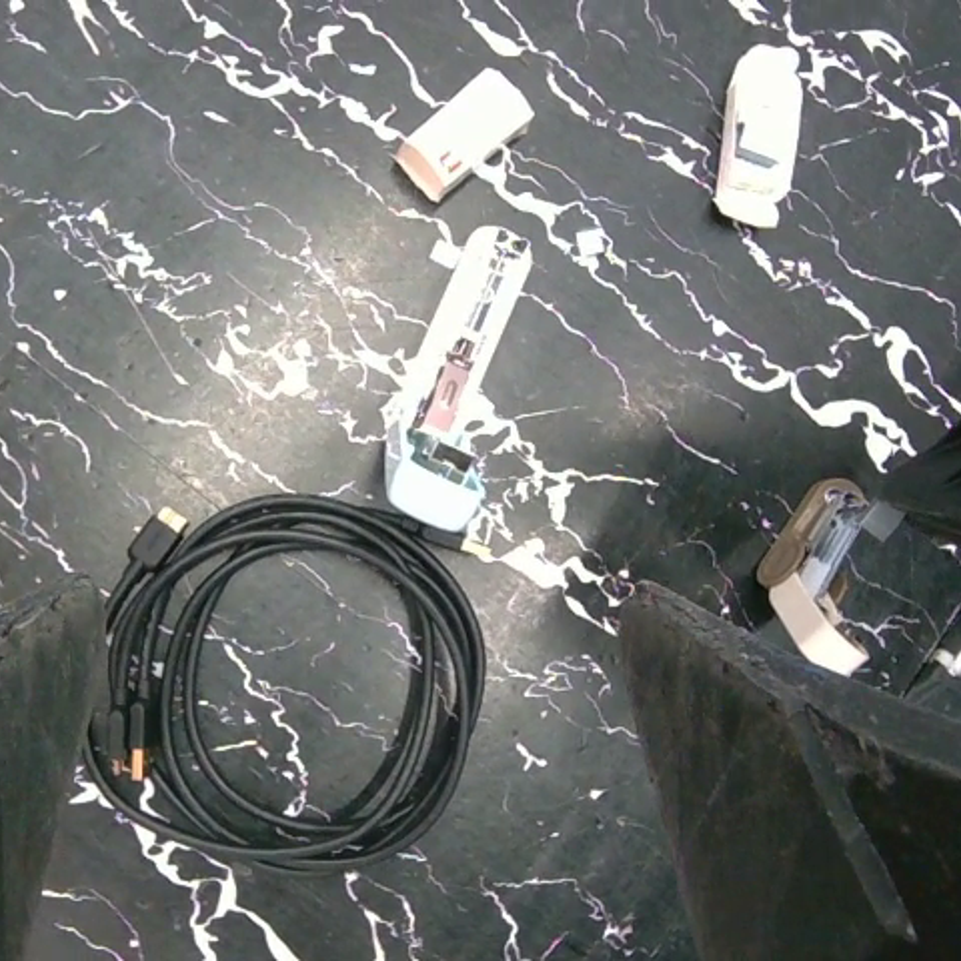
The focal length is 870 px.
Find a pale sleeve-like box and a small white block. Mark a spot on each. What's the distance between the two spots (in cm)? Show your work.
Pale sleeve-like box: at (463, 135), depth ≈ 36.8 cm
Small white block: at (759, 131), depth ≈ 39.3 cm
Offset in the image plane ≈ 13.9 cm
Depth offset = 39.3 - 36.8 = 2.5 cm
Straight-line distance = √(offset in the image plane² + depth offset²) = √(13.9² + 2.5²) = 14.1 cm
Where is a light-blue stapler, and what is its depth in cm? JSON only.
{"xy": [449, 391], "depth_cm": 34.4}
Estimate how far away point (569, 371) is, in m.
0.391
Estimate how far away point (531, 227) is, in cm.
39.2
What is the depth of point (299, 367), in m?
0.375
